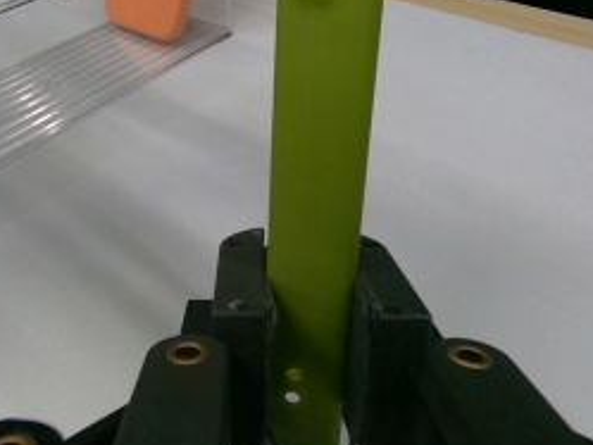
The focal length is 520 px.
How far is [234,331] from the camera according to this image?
0.241 ft

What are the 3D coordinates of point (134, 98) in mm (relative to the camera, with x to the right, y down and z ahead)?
(-100, -76, 312)

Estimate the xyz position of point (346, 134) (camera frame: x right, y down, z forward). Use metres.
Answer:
(0.007, -0.013, 0.076)

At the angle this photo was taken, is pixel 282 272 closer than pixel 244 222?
Yes

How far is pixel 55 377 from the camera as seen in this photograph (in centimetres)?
17.7

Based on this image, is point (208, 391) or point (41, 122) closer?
point (208, 391)

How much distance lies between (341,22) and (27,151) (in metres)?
0.26

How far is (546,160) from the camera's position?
0.27m

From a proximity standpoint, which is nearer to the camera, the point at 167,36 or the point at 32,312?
the point at 32,312

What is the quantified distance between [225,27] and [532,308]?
0.927 feet

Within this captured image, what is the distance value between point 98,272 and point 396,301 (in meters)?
0.17

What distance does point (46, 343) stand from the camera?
0.19 m

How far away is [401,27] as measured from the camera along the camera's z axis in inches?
14.72

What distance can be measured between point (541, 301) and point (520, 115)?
0.13m

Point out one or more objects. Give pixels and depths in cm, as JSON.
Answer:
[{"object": "green phone case", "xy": [325, 127], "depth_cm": 7.6}]

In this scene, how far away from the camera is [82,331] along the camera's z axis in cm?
19.1

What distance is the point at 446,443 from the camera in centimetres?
6.5

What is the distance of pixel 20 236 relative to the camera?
226mm
